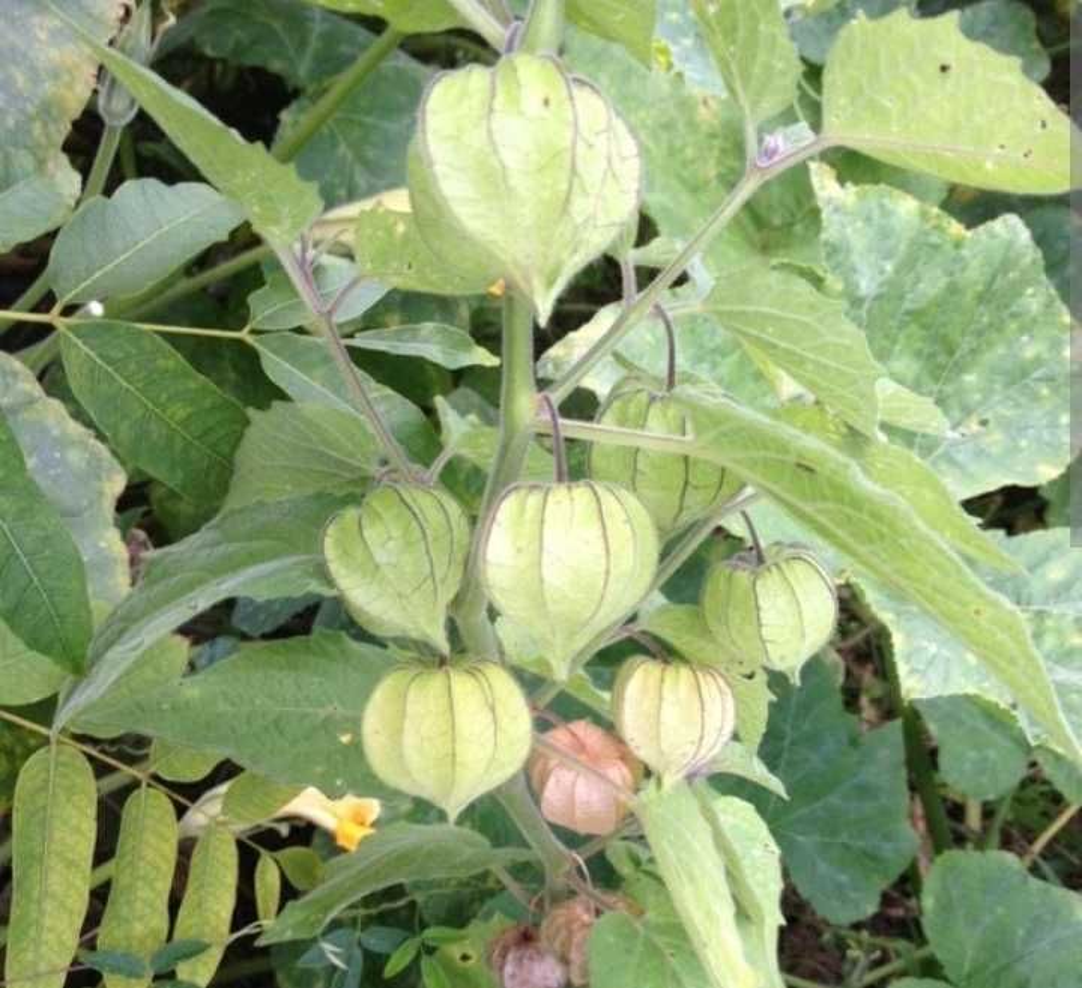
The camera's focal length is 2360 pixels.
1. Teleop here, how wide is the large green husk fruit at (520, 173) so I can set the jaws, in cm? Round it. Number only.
4
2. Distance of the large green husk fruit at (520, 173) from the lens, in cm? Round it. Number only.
42
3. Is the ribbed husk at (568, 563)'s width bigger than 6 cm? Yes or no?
no
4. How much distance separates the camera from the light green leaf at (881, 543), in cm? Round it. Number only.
43
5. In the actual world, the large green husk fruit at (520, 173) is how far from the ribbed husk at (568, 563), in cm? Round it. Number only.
8
